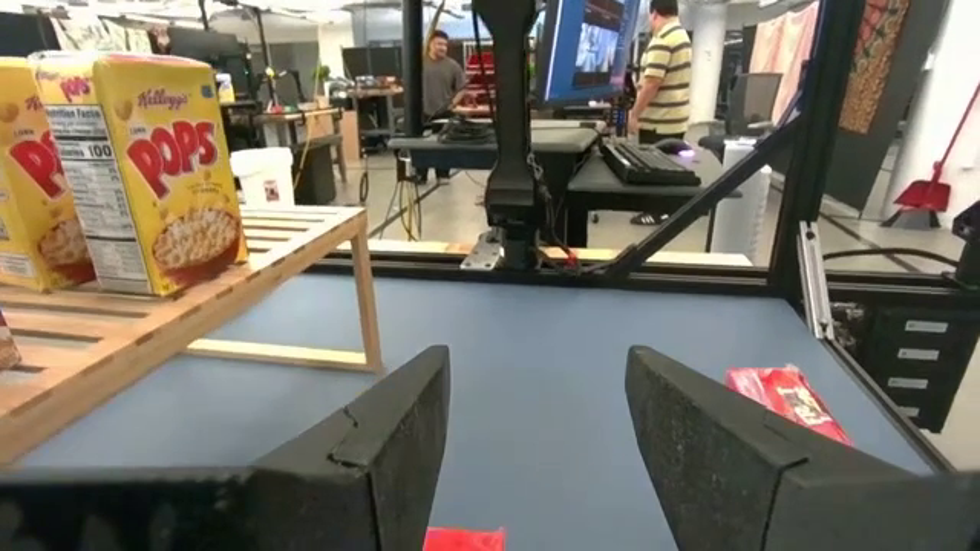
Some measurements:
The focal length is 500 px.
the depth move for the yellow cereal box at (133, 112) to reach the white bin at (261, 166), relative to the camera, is farther
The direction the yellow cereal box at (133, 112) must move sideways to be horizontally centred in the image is right.
